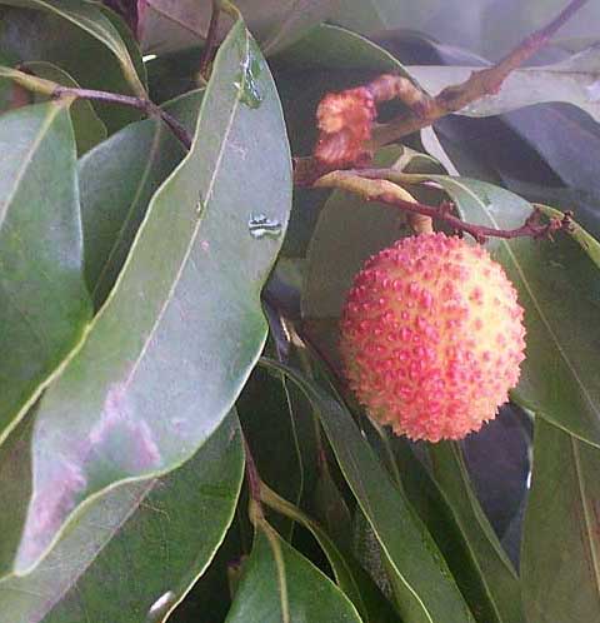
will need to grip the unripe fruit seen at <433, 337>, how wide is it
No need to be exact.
3 cm

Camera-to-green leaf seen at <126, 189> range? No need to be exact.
25 cm

